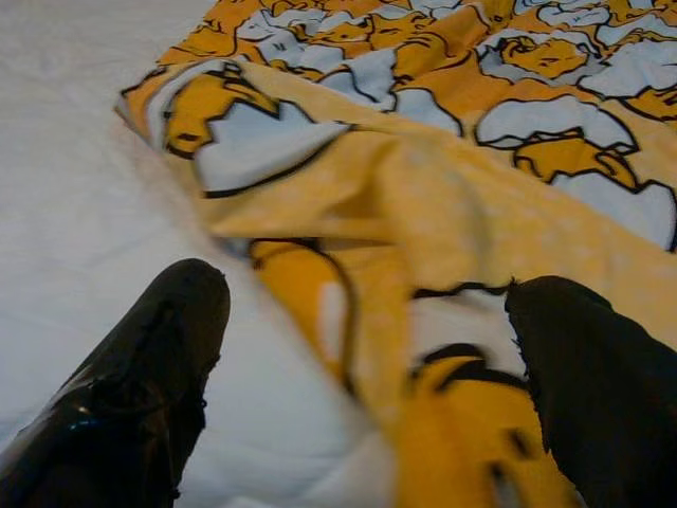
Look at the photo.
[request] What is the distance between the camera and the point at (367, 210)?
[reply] ~10.6 in.
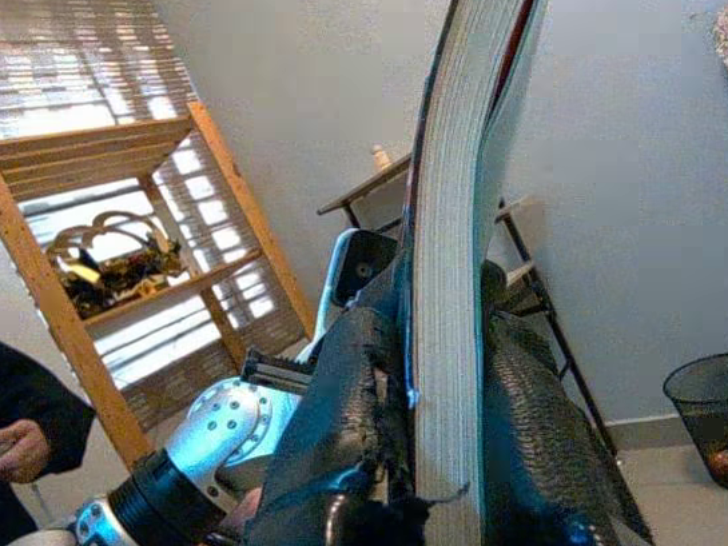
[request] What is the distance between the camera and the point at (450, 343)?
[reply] ~2.6 in.
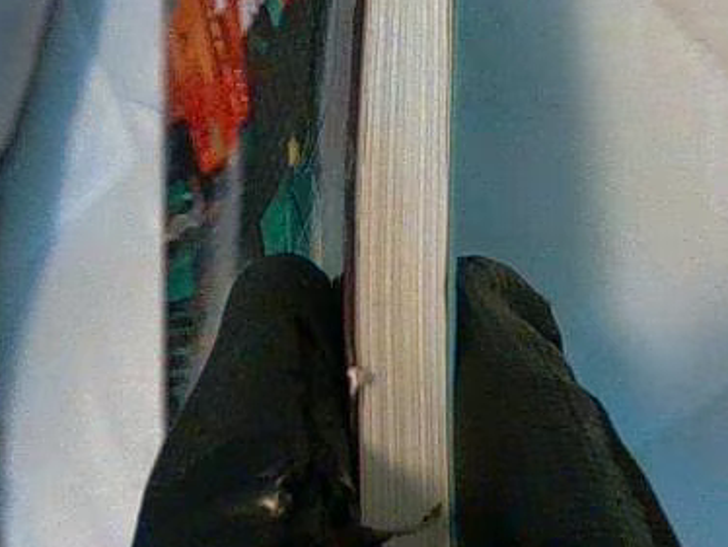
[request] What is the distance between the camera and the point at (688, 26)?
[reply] ~6.0 in.
